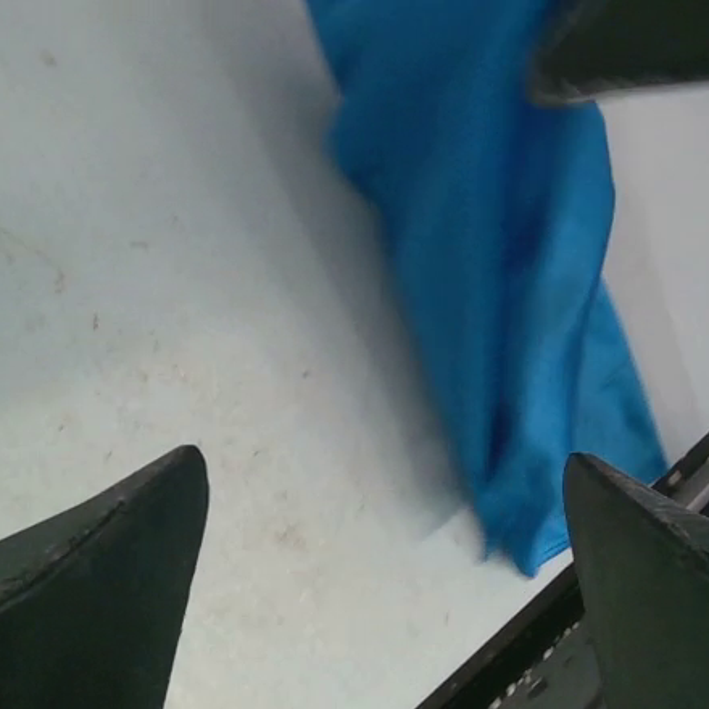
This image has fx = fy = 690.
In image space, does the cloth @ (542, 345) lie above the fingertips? yes
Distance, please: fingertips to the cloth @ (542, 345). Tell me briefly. approx 21.6 centimetres
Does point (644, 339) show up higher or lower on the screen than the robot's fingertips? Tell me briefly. In the picture, point (644, 339) appears higher than the robot's fingertips.
